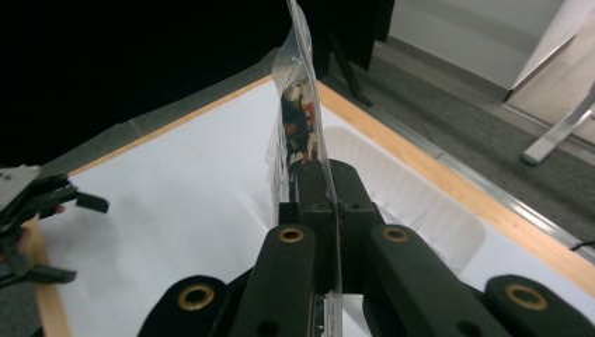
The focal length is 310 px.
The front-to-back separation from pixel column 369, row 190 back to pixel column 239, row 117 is 133 millimeters.
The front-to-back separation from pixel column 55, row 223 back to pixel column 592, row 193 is 748 millimeters.
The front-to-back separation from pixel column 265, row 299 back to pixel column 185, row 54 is 1388 millimeters.
